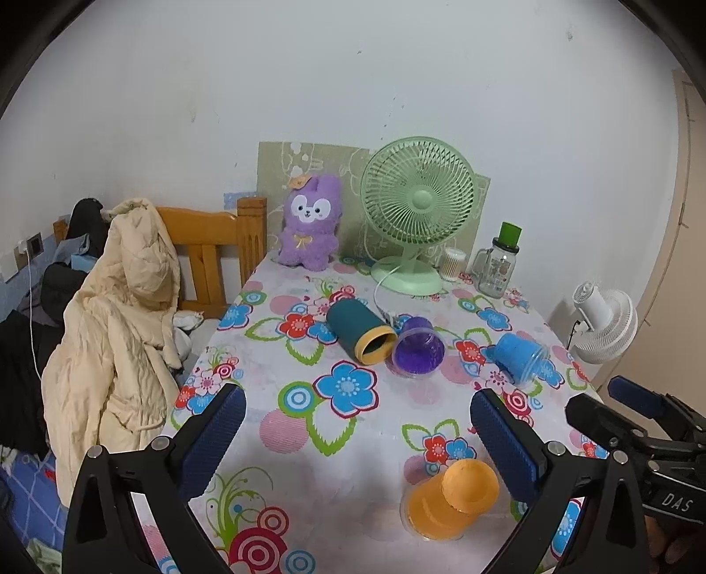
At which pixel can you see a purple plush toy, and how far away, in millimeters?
(311, 223), 574 millimeters

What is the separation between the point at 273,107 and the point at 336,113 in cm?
15.4

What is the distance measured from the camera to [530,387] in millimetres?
374

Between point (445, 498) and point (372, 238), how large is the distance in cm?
63.1

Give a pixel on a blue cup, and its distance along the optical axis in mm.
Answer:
(521,358), 360 mm

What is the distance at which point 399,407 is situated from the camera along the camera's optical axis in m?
0.331

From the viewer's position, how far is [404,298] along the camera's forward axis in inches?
22.33

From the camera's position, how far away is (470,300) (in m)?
0.598

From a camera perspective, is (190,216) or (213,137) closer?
(213,137)

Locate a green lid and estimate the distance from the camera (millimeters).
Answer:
[509,235], 555 millimeters

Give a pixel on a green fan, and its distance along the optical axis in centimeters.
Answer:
(417, 207), 44.1 centimeters

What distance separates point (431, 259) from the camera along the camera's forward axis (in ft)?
2.365

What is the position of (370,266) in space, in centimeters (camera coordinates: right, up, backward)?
(3.8, 10.3, -67.7)

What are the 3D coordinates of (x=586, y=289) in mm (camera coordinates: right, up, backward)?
(750, 61, -642)

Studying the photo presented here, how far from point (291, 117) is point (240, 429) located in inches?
25.43

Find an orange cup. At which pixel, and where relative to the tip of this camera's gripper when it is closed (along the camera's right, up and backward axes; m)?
(449, 499), offset (0.071, -0.110, -0.028)

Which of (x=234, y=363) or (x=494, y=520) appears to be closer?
(x=494, y=520)

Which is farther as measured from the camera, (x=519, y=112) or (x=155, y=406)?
(x=519, y=112)

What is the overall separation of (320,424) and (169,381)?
31.3 cm

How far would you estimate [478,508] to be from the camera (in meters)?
0.150

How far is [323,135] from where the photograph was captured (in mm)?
550

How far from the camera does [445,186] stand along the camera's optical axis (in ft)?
1.393

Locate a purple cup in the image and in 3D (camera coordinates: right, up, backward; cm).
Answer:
(417, 347), at (10.0, -6.3, -42.5)
